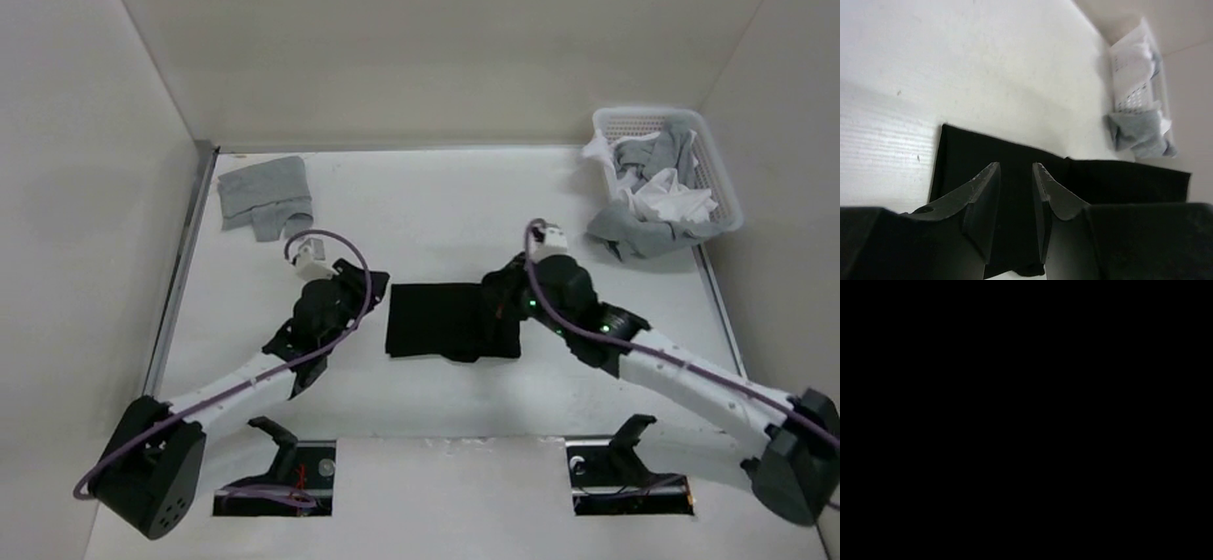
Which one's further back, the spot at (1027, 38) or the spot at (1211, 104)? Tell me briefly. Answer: The more distant is the spot at (1211, 104).
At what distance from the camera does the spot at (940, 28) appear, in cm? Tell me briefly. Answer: About 25.6 centimeters.
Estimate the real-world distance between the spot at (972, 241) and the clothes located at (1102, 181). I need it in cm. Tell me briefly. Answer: I'd say 28.1 centimeters.
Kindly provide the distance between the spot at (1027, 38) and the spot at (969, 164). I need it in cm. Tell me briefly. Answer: Close to 24.5 centimeters.
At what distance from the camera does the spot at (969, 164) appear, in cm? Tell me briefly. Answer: 25.2 centimeters or so.
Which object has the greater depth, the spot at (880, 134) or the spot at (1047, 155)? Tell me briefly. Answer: The spot at (1047, 155) is further away.
